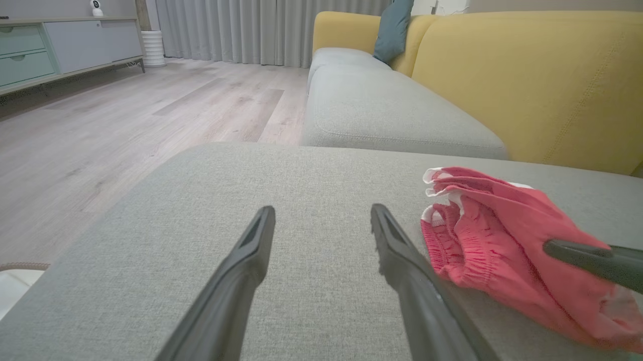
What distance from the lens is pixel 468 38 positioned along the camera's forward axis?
37.37 inches

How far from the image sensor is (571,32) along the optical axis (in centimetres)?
55.0

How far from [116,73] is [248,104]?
1682 millimetres

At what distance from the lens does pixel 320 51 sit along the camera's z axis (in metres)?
2.19

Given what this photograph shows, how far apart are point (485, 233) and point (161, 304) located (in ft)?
0.86

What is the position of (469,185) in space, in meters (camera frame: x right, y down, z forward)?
(0.129, -0.005, 0.211)

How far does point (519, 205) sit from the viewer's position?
16.9 centimetres

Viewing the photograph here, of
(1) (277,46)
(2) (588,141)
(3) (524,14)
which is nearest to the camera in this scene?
(2) (588,141)

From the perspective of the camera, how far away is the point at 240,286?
0.223 ft

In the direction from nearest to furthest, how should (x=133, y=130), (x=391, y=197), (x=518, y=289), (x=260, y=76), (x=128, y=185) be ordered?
(x=518, y=289), (x=391, y=197), (x=128, y=185), (x=133, y=130), (x=260, y=76)

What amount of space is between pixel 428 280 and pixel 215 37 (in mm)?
4105

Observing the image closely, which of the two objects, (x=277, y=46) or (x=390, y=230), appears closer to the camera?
(x=390, y=230)

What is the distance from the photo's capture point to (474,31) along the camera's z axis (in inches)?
36.15

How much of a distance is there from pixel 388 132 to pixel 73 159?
1.33 m

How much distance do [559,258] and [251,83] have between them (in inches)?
106.28

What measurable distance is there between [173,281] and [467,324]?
224 mm

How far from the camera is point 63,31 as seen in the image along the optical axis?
1557mm

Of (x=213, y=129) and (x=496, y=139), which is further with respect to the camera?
(x=213, y=129)

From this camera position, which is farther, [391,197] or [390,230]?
[391,197]

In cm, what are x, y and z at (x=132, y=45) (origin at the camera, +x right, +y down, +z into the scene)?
(-181.6, -139.9, 226.1)

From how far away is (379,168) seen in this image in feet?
1.28

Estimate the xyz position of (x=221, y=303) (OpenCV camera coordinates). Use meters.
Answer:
(-0.025, 0.028, 0.060)

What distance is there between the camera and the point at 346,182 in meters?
0.34
